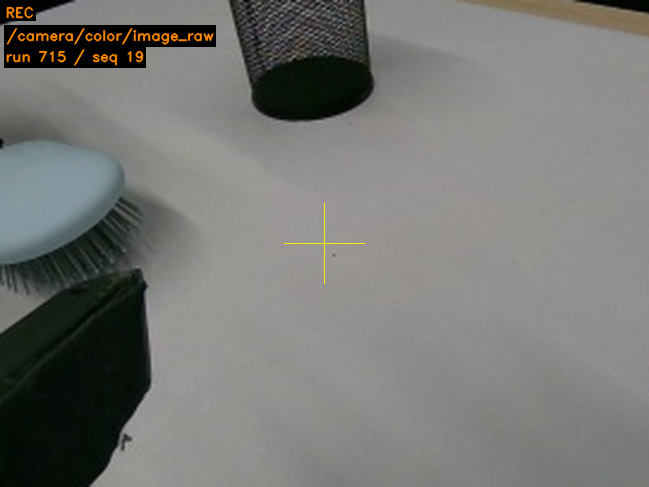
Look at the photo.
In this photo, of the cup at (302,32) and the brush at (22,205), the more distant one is the cup.
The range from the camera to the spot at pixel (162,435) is 18.4 cm.
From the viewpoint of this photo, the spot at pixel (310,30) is 29.6 cm away.
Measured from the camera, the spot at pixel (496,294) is 20.4 cm away.
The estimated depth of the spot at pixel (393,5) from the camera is 45.2 cm.
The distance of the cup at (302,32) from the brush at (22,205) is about 17.0 cm.
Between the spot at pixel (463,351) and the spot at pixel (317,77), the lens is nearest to the spot at pixel (463,351).
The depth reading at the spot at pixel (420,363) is 18.7 cm.
